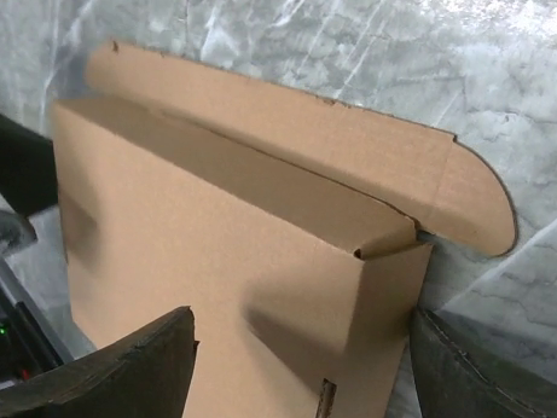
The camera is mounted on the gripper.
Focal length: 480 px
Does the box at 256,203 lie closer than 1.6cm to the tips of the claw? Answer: No
